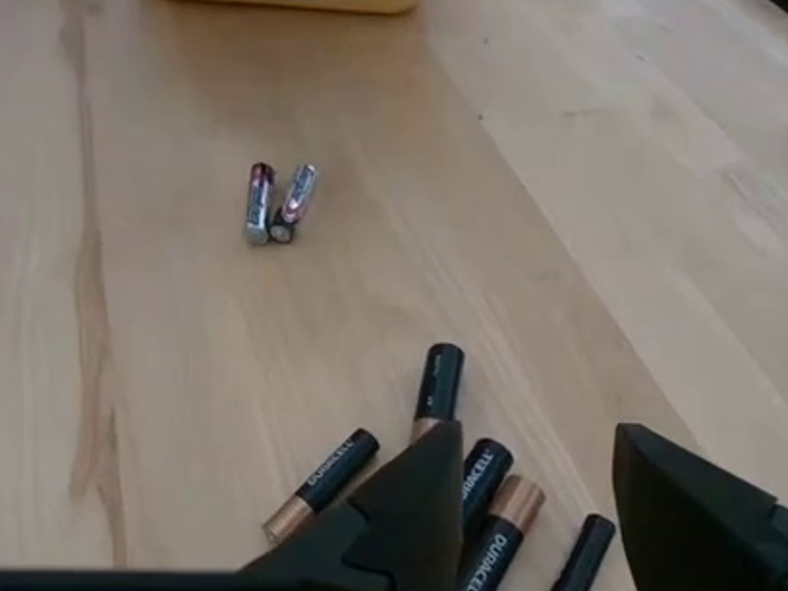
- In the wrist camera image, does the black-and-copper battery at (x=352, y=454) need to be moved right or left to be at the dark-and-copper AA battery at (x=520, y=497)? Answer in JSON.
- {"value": "right"}
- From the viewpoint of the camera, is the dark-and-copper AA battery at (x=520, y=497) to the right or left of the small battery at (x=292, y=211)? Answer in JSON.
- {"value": "right"}
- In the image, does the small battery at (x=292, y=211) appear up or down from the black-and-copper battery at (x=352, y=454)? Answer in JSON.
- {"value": "up"}
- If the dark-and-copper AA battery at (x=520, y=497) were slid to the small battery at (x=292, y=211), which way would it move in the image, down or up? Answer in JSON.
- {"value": "up"}
